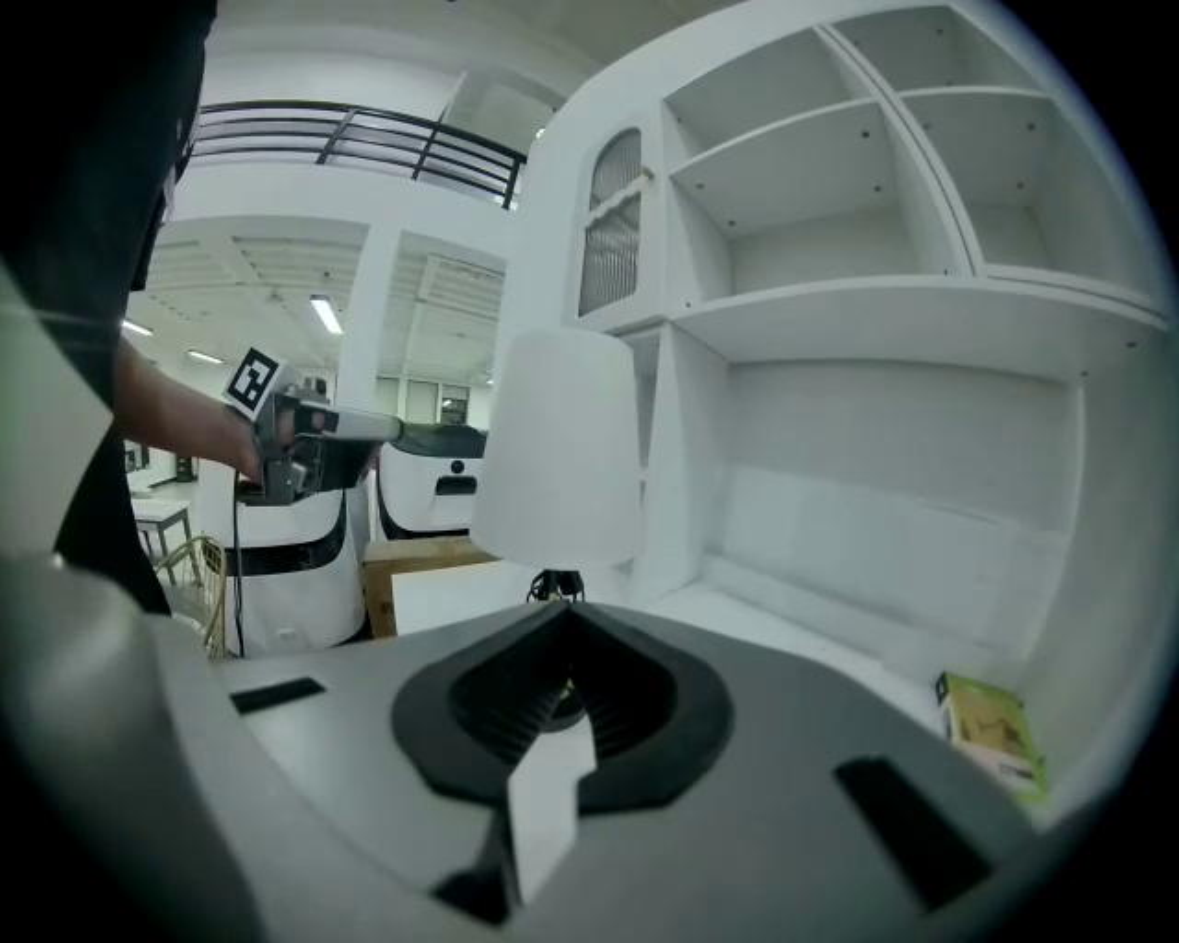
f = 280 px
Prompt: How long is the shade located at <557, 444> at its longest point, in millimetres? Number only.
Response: 174

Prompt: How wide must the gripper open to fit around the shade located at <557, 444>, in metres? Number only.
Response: 0.118

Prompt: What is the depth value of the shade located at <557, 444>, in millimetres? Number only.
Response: 192

